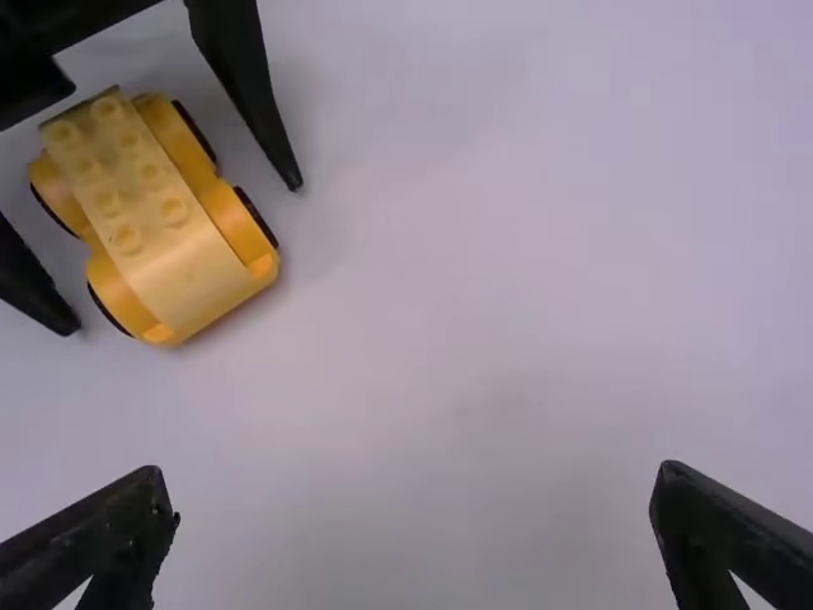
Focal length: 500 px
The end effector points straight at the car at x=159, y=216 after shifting 3 inches left and 1 inch up.
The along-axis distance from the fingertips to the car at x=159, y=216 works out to 3 inches.
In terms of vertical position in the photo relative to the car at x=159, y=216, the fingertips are further down.
